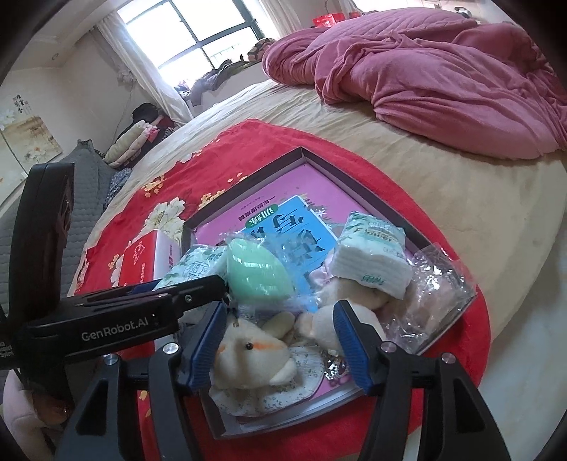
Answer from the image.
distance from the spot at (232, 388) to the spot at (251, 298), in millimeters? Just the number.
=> 76
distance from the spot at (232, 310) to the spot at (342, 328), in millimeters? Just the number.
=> 86
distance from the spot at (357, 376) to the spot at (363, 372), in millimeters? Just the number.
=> 7
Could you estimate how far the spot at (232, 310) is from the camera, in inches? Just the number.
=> 6.1
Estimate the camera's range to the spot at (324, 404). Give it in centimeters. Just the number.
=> 12.3
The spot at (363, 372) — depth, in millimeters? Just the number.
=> 68
